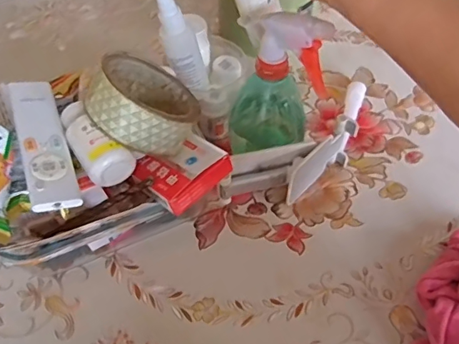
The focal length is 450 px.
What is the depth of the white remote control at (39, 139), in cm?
37.4
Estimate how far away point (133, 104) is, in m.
0.37
